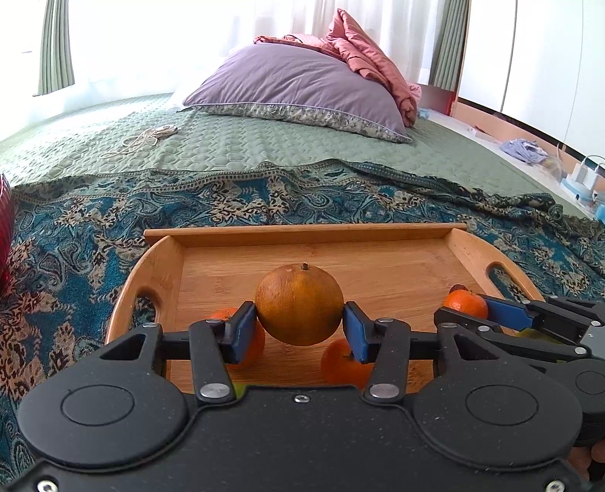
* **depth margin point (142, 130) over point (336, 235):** 0.35m.
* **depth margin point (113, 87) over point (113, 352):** 1.04m.
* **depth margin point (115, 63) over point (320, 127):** 0.27m.
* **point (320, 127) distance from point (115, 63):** 1.22m.
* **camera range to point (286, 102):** 0.73m.
